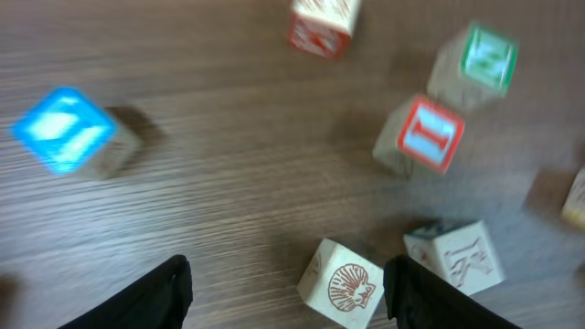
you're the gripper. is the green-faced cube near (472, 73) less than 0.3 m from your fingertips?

Yes.

